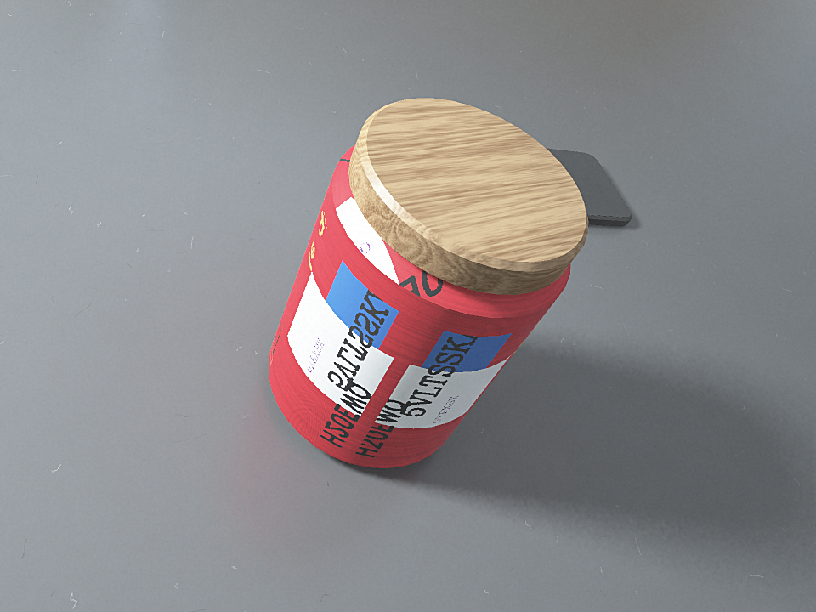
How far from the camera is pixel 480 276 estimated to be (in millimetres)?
209

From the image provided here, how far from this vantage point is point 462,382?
0.248 metres

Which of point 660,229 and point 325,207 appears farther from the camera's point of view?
point 660,229

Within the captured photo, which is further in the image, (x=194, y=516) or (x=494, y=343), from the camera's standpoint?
(x=194, y=516)

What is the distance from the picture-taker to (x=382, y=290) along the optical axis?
0.719ft

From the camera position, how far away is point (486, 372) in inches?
9.90

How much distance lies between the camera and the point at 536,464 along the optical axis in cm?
32.7

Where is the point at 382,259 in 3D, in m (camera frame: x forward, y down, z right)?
(0.216, -0.014, -0.008)

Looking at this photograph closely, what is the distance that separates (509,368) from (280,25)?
302mm

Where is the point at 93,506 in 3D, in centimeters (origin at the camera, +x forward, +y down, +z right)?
(24.7, 7.0, -11.0)

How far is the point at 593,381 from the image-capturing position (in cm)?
37.7

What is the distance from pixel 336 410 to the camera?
0.265 m

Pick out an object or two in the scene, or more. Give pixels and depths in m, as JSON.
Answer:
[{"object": "jar", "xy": [421, 279], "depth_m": 0.214}]

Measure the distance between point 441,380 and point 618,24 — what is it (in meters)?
0.619

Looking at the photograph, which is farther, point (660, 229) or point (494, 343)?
point (660, 229)

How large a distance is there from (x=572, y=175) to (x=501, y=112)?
0.080 metres

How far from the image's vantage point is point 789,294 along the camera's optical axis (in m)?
0.506

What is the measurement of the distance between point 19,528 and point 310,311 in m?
0.120
